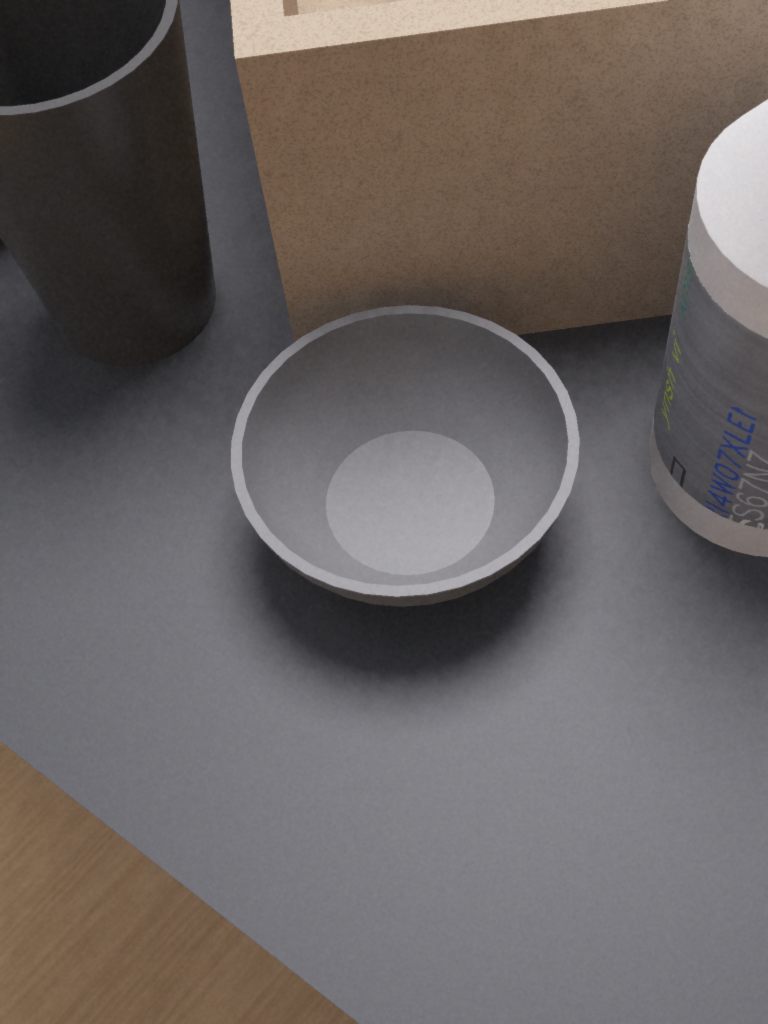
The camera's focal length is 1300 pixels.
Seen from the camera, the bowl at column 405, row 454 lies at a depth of 15.3 inches.
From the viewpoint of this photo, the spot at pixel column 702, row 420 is 13.1 inches away.
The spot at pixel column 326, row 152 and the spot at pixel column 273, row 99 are 0.9 inches apart.
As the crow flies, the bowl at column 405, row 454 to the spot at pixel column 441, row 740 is 3.5 inches.
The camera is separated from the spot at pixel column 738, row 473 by 13.3 inches.
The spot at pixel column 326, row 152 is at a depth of 13.4 inches.
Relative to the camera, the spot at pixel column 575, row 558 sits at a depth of 14.6 inches.
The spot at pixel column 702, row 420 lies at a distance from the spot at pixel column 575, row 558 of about 2.3 inches.
